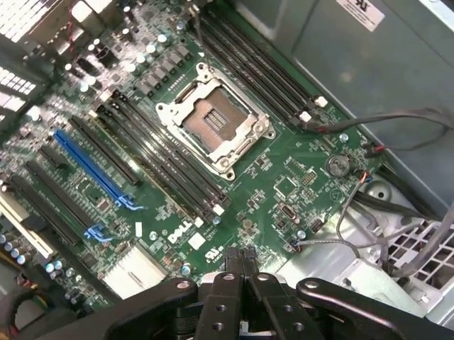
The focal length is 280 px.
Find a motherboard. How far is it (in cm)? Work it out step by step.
Pixel: (161, 157)
Endpoints: (61, 285), (278, 54)
Size in pixels = √((278 − 61)² + (285 − 54)²) = 317 px
Physical size ≈ 30.9 cm
Depth = focal length × physical size / size in pixels = 280 × 30.9 / 317 = 27.3 cm
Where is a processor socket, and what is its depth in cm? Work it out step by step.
Pixel: (211, 116)
Endpoints: (183, 89), (247, 150)
Size in pixels = √((247 − 183)² + (150 − 89)²) = 88 px
Physical size ≈ 8.5 cm
Depth = focal length × physical size / size in pixels = 280 × 8.5 / 88 = 27.0 cm
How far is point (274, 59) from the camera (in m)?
0.272
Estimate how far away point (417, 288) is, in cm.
20.5
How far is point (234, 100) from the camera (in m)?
0.269
